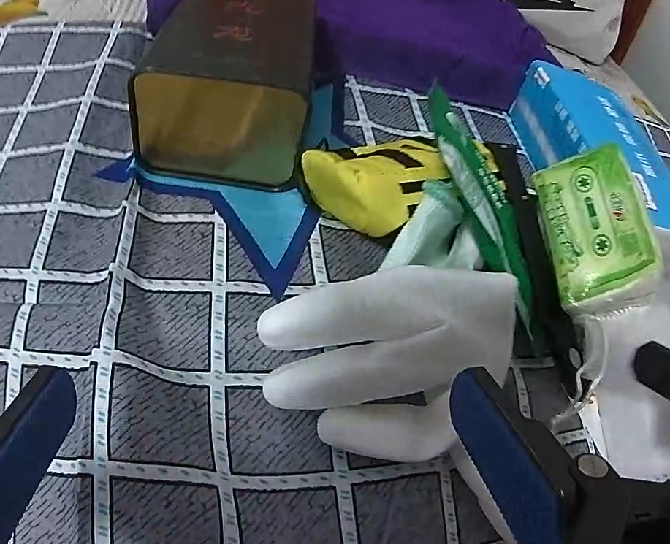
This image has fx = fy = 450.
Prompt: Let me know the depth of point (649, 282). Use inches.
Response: around 6.6 inches

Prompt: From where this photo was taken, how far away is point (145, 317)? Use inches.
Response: around 6.3 inches

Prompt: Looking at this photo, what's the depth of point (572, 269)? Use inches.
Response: around 7.5 inches

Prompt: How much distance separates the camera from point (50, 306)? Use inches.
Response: around 5.9 inches

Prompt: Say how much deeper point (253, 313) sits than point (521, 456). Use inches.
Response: around 3.8 inches

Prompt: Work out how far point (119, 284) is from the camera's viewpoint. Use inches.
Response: around 6.2 inches

